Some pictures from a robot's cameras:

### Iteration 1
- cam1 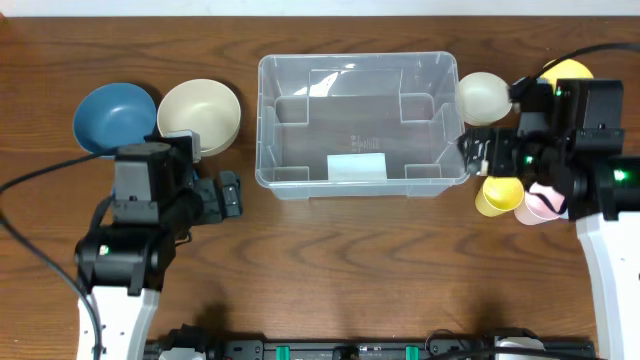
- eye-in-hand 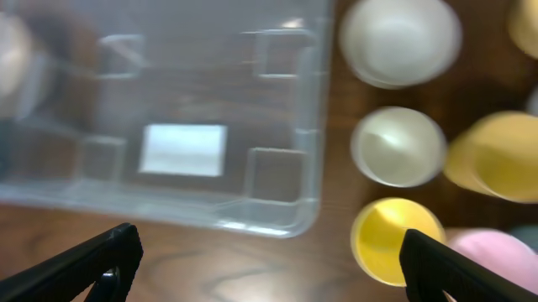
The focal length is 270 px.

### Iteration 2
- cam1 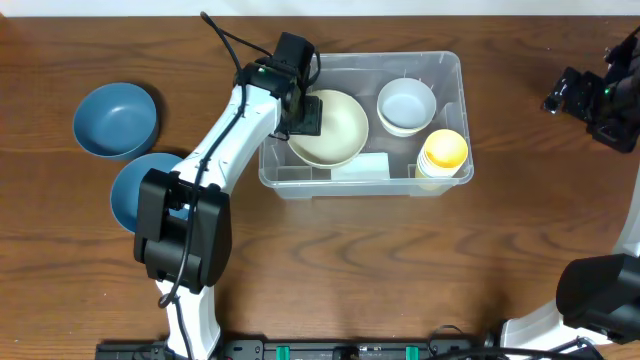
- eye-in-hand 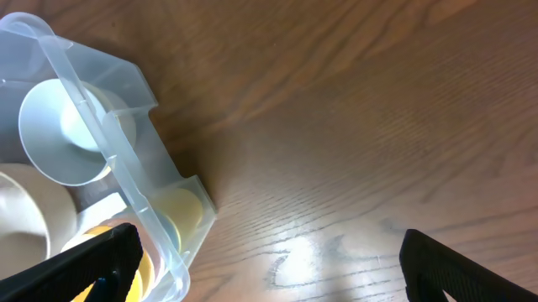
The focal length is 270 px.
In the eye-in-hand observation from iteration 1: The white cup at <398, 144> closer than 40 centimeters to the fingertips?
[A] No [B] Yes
[B]
